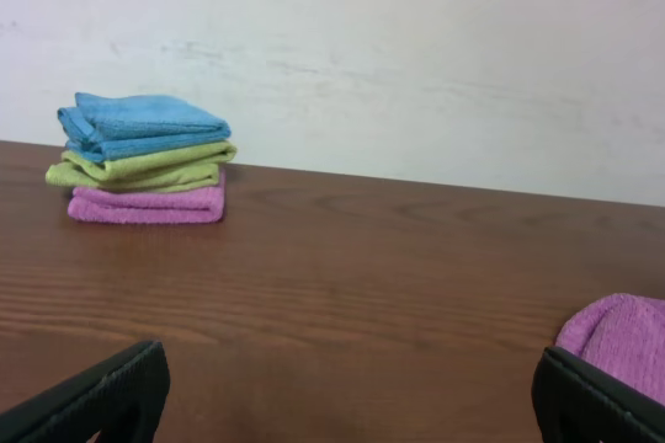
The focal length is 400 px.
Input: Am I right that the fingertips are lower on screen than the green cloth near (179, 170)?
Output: yes
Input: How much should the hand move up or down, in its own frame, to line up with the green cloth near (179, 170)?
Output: down 7.5 cm
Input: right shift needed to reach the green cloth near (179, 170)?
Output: no
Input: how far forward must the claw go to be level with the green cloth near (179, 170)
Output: 36.5 cm
